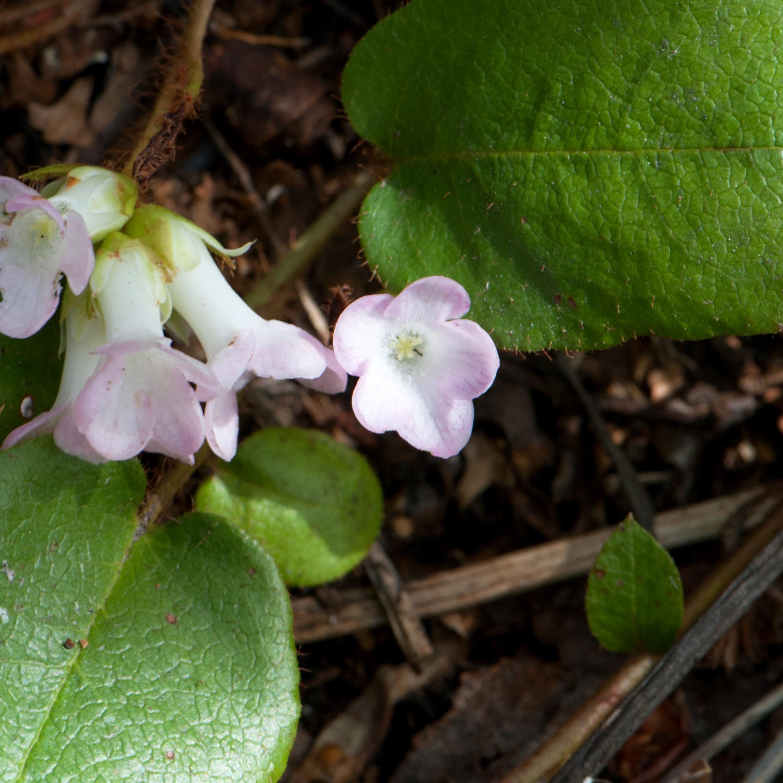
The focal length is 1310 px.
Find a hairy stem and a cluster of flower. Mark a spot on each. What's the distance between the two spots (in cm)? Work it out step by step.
Hairy stem: pixel (311, 241), depth ≈ 12.0 cm
Cluster of flower: pixel (182, 302), depth ≈ 9.5 cm
Offset across the image ≈ 1.2 cm
Depth offset = 12.0 - 9.5 = 2.5 cm
Distance = sqrt(offset across the image^2 + depth offset^2) = sqrt(1.2^2 + 2.5^2) = 2.8 cm
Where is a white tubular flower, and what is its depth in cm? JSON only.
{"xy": [228, 323], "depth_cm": 9.3}
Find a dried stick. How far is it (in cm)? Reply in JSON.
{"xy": [515, 570], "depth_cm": 12.4}
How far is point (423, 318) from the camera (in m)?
0.092
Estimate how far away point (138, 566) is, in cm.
9.8
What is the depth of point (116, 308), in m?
0.091
